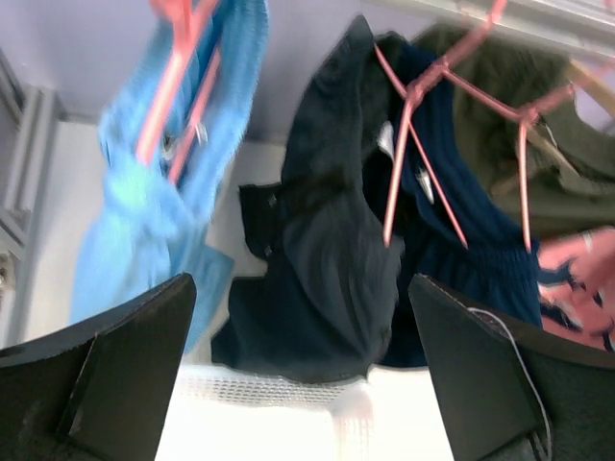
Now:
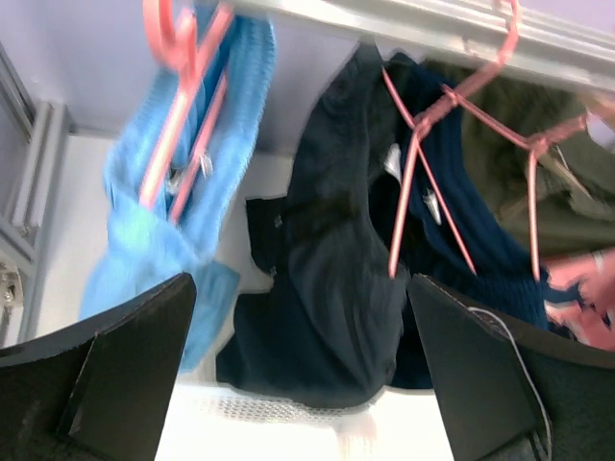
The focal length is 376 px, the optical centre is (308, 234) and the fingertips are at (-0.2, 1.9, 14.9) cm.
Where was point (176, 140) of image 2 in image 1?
[170, 107]
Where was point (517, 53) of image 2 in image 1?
[506, 15]
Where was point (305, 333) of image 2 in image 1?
[300, 308]
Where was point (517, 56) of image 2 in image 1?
[506, 18]
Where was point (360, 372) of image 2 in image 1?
[357, 340]
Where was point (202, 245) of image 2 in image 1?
[198, 209]
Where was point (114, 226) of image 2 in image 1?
[111, 181]
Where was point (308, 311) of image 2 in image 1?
[304, 284]
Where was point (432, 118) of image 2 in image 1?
[425, 83]
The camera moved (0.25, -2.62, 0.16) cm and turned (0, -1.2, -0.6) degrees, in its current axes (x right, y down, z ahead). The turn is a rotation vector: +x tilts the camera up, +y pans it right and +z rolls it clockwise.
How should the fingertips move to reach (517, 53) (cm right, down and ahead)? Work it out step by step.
Match in image 1: (506, 15)
Lens distortion: small
With the camera's turn undone = (506, 15) rotated by (0, 1.2, 0.6) degrees = (518, 15)
Parallax in y = 15 - 53 = -38 px
Pixels from centre = 15 - 234 = -219 px
Depth = (focal length × move down - pixels from centre × move ahead) / parallax = (376 × (-2.62) - (-219) × 0.16) / (-38) = (-985.12 - (-35.04)) / (-38) = -950.08 / (-38) = 25.0 cm
Right of the camera ≈ 14.1 cm
Down from the camera ≈ -12.2 cm
Offset = (right, down, depth) - fingertips = (14.1, -12.2, 25.0) - (-0.2, 1.9, 14.9) = (14.3, -14.1, 10.1) cm
Between the fingers? no
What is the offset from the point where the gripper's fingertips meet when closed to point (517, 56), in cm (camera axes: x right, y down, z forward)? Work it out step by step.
Match in image 1: (506, 18)
Lens distortion: small
With the camera's turn undone = (506, 18) rotated by (0, 1.2, 0.6) degrees = (518, 18)
Parallax in y = 18 - 56 = -38 px
Pixels from centre = 18 - 234 = -216 px
Depth = (focal length × move down - pixels from centre × move ahead) / parallax = (376 × (-2.62) - (-216) × 0.16) / (-38) = (-985.12 - (-34.56)) / (-38) = -950.56 / (-38) = 25.0 cm
Right of the camera ≈ 14.1 cm
Down from the camera ≈ -12.0 cm
Offset = (right, down, depth) - fingertips = (14.1, -12.0, 25.0) - (-0.2, 1.9, 14.9) = (14.3, -13.9, 10.1) cm
Between the fingers? no
